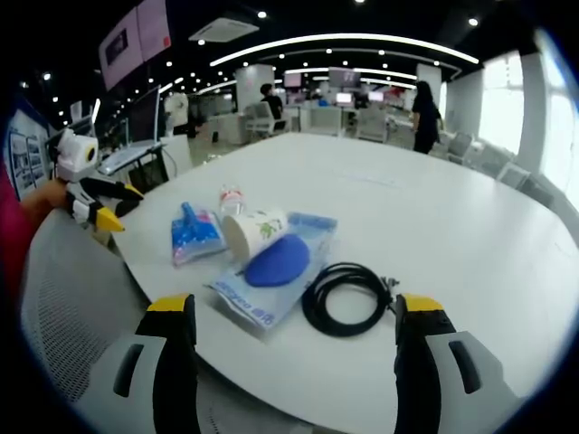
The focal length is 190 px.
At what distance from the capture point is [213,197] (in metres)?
0.476

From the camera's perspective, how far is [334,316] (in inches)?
8.15

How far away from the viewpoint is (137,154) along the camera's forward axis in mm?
521

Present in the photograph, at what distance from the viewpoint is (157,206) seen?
1.483 ft

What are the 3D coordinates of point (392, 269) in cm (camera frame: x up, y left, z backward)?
(-8.8, -15.3, -26.1)

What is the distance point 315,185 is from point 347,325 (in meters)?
0.385

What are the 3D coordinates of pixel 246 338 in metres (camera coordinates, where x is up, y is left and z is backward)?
(-0.145, 0.055, -0.184)

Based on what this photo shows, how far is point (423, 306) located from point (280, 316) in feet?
0.537

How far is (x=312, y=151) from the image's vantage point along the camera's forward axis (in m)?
0.822

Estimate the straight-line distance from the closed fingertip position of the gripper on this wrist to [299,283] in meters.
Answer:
0.114

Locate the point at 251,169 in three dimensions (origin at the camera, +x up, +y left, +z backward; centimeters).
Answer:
(15.2, 14.3, -64.0)

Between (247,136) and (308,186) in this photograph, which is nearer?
(308,186)

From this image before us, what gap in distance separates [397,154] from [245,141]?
3.969 m

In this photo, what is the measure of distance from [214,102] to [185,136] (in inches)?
148.67

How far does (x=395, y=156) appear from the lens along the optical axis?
0.778 metres

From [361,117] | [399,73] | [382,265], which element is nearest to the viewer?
[382,265]

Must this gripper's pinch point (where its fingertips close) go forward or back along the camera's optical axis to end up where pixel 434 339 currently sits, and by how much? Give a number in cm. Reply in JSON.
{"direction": "back", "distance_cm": 7.8}

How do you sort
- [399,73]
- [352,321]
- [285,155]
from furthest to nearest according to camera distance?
[399,73]
[285,155]
[352,321]

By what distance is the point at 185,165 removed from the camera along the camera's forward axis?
6.215 feet

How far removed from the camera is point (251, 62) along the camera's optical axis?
14.529 feet

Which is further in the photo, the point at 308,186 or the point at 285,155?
the point at 285,155

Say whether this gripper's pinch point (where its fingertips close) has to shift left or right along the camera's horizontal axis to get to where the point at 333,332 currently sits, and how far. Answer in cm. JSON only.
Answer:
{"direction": "right", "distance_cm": 3.4}

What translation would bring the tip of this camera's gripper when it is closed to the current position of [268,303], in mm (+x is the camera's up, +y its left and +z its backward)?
(-57, 43, -92)

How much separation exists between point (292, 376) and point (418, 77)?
619.7 centimetres

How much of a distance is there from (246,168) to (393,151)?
2.407ft

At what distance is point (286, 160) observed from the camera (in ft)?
2.327

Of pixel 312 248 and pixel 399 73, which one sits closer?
pixel 312 248
